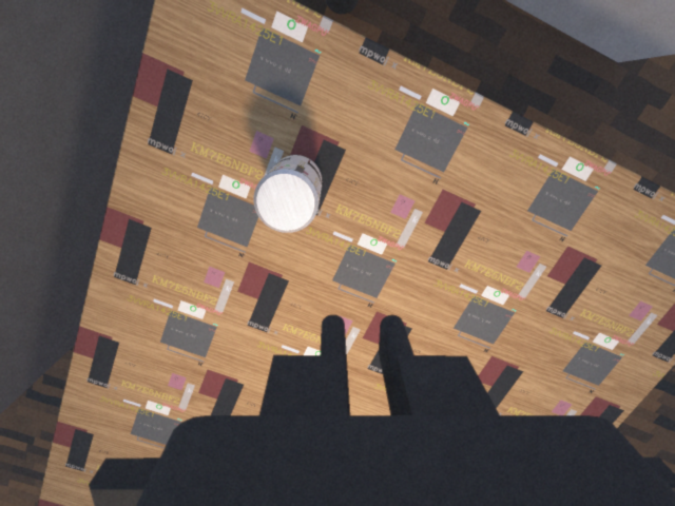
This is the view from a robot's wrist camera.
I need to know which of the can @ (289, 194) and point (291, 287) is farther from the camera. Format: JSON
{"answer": "point (291, 287)"}
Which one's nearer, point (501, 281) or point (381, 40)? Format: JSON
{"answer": "point (501, 281)"}
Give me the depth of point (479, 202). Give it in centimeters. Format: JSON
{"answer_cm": 51.6}
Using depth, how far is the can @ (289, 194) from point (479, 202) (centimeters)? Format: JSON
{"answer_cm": 27.1}
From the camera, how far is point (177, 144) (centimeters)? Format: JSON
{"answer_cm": 48.6}
